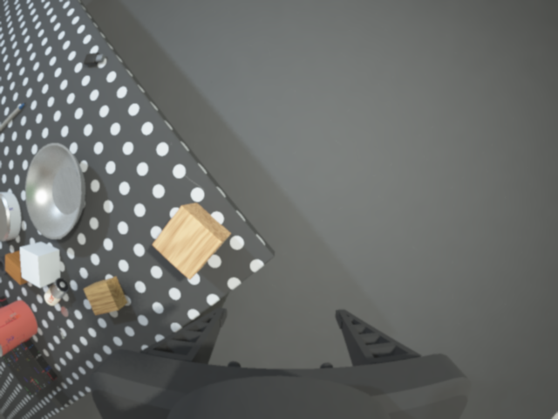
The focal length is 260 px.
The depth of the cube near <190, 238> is 252 mm.
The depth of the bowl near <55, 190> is 297 mm.
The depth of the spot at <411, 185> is 994 mm.
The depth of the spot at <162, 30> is 933 mm.
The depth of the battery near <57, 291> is 288 mm.
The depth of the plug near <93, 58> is 275 mm.
